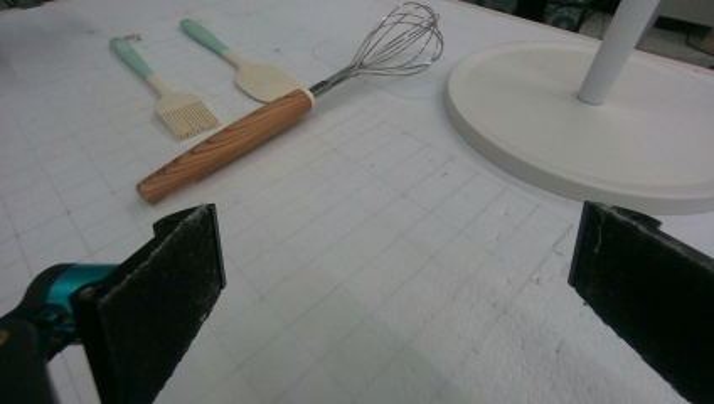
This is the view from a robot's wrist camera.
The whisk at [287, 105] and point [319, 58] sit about 12 centimetres from each other.
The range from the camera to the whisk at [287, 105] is 24 centimetres.
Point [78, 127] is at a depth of 26 centimetres.
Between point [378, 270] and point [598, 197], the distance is 13 centimetres.
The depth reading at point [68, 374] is 14 centimetres.
